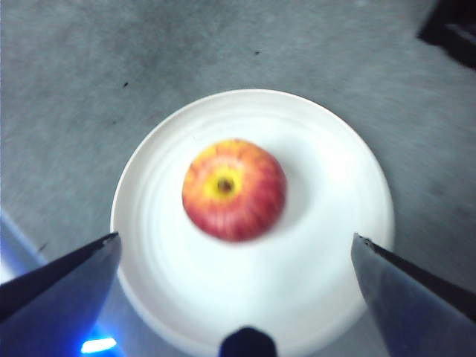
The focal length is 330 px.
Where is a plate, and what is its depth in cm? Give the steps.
Location: (197, 286)
Endpoints: (252, 89), (252, 325)
Span in the image = 325 - 89 = 236 px
Real span ≈ 17.7 cm
Distance = focal length × real span / span in the image = 330 × 17.7 / 236 = 24.8 cm
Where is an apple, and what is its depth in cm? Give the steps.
Location: (233, 190)
Endpoints: (189, 168), (280, 213)
Span in the image = √((280 - 189)² + (213 - 168)²) = 102 px
Real span ≈ 6.5 cm
Distance = focal length × real span / span in the image = 330 × 6.5 / 102 = 21.0 cm
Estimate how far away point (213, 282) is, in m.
0.246
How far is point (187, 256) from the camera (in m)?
0.254
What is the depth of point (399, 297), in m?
0.094
